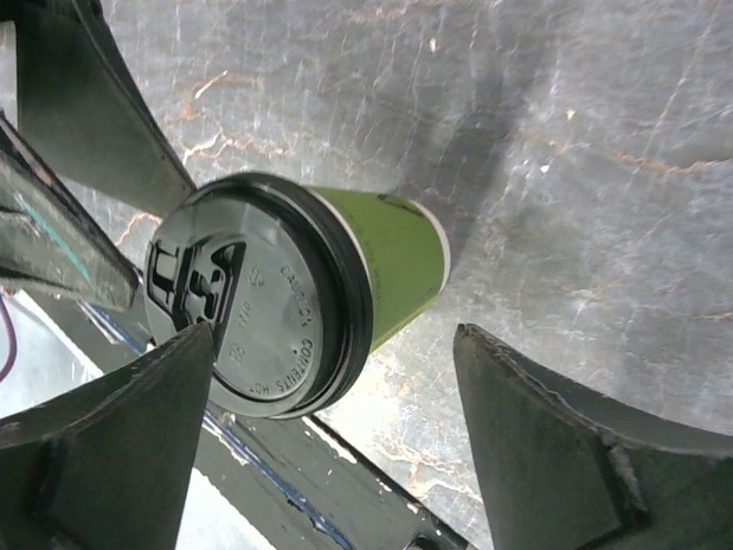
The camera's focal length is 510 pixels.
[request] The point at <719, 211> — depth, in centimetres? Answer in JSON.
[reply] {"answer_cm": 19.9}
[request] Report the depth difference of the point at <314, 491> with respect to the point at <698, 267>. [centimetres] Answer in JSON.
[reply] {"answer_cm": 13.2}
[request] At what distance from the camera does the point at <141, 318> appear, in centimetres? Answer in JSON.
[reply] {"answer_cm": 41.0}
[request] From where this photo was taken, how far away is the point at <307, 328>, in centimetres? Answer in JSON.
[reply] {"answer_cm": 15.6}
[request] Estimate the camera's range to the point at <107, 369>. [centimetres] Answer in JSON.
[reply] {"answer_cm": 44.5}
